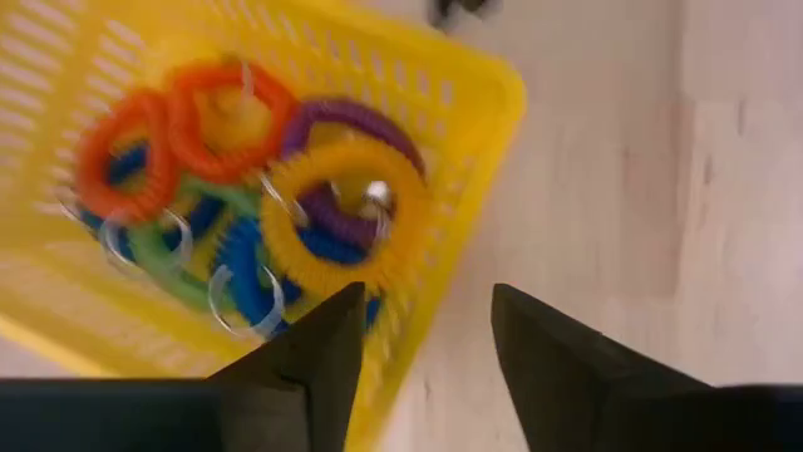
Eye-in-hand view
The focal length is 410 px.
- Put a dot at the midpoint of the orange coil @ (x=138, y=206) and the purple coil @ (x=341, y=111): is the orange coil @ (x=138, y=206) to the dot's left or right?
- Left
- Suppose the image is rotated so its left edge becomes the top edge. Would the orange coil @ (x=138, y=206) be above or below the purple coil @ (x=341, y=111)?
- Above
- To move the yellow tray @ (x=84, y=48) away from the middle of the image, do I slide it left or right?
- Left
- After rotating the image 180 degrees, would the orange coil @ (x=138, y=206) be shown lower than the purple coil @ (x=341, y=111)?
- No
